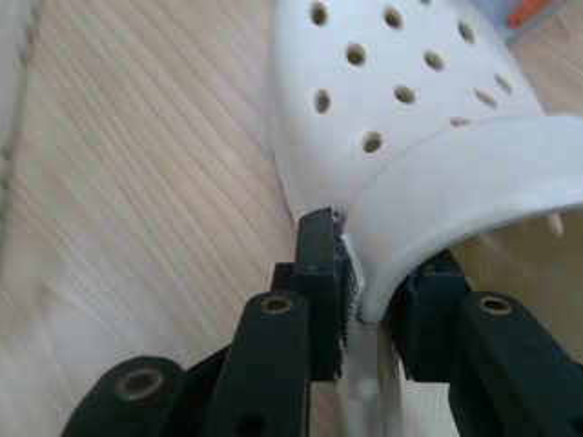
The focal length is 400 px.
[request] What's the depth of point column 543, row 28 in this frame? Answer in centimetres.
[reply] 20.1 cm.
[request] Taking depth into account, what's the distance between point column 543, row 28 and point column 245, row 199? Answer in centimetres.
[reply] 18.4 cm.
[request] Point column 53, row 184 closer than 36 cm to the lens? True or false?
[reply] True.
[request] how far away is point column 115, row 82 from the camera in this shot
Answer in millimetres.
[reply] 226 mm.
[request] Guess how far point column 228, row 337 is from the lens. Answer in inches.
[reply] 7.1 in.
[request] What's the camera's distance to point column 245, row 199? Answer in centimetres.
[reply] 19.7 cm.
